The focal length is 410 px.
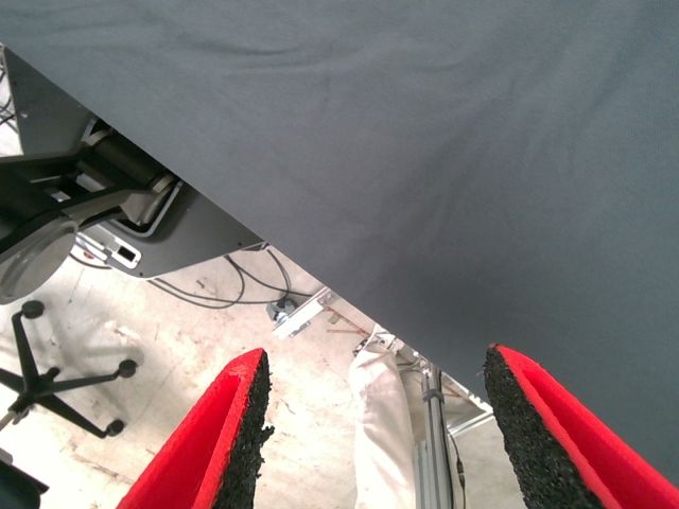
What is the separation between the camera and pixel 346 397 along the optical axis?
1613 mm

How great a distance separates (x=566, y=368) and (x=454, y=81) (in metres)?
0.197

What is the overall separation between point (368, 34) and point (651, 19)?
0.122m

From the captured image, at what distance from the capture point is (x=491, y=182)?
0.713 ft

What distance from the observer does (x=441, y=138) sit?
20.9cm

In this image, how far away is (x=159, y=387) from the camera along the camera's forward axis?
172.7 cm

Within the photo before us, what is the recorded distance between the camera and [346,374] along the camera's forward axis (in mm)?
1550

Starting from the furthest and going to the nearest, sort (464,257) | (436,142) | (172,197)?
(172,197), (464,257), (436,142)

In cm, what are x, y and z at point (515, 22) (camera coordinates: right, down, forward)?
(7.8, -10.7, 18.1)

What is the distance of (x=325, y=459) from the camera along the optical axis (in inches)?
71.98

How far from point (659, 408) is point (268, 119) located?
31.4 centimetres

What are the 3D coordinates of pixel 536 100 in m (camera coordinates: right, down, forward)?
(0.094, -0.078, 0.196)

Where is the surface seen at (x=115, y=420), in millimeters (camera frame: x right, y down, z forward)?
(-1044, 730, 1866)

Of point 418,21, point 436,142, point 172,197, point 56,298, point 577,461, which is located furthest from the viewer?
point 56,298

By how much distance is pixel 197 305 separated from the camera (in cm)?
148.0

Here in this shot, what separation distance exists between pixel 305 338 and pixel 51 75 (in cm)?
132.9

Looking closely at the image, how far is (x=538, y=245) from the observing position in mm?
231

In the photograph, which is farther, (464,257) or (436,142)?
(464,257)

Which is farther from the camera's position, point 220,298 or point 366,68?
point 220,298

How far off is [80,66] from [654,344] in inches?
14.44

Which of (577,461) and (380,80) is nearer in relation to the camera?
(577,461)

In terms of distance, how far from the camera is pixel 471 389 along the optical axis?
0.934 feet

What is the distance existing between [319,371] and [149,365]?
0.713 metres
